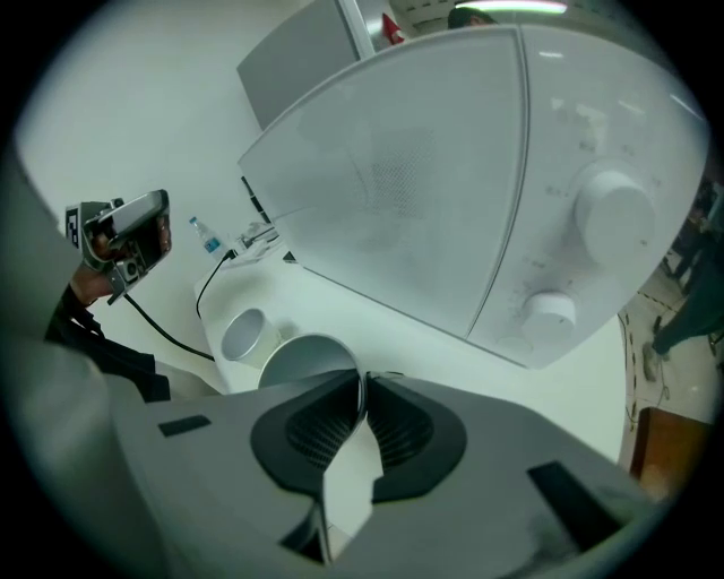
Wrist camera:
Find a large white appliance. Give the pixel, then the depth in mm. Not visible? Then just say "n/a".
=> (453, 170), 74 mm
